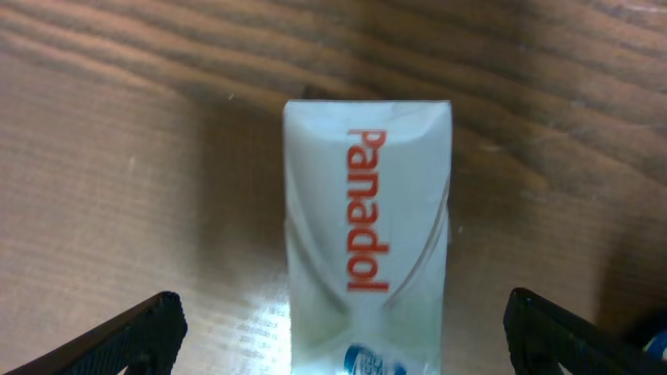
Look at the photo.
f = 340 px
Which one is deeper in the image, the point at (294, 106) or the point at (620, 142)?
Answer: the point at (620, 142)
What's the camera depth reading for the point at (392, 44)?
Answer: 0.123 m
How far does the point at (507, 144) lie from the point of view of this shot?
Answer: 0.125 m
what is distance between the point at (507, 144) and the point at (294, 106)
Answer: 0.079 m
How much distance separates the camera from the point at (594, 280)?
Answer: 0.127 m
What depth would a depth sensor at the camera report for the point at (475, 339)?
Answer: 0.130 m
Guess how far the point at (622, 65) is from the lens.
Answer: 0.122 m
